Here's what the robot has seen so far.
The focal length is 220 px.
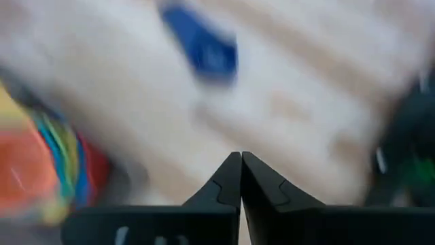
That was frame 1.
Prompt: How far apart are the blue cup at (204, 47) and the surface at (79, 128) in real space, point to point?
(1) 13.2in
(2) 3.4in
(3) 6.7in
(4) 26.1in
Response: (3)

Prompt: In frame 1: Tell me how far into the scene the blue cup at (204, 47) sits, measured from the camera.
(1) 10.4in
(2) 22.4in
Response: (1)

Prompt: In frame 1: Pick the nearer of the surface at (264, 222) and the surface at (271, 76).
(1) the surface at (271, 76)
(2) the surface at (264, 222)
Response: (2)

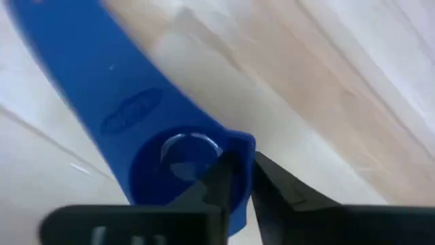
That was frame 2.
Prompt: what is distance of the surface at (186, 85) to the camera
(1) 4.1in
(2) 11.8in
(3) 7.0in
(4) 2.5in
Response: (1)

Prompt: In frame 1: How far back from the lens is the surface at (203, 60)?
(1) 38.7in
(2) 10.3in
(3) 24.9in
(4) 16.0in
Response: (2)

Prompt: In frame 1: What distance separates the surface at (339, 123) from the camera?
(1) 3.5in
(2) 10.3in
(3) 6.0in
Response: (2)

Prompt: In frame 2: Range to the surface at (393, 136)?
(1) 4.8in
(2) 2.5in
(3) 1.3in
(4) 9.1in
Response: (1)

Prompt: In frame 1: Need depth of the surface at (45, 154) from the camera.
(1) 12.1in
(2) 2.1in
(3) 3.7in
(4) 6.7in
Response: (4)

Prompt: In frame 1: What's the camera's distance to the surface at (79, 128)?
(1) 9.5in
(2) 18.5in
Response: (1)

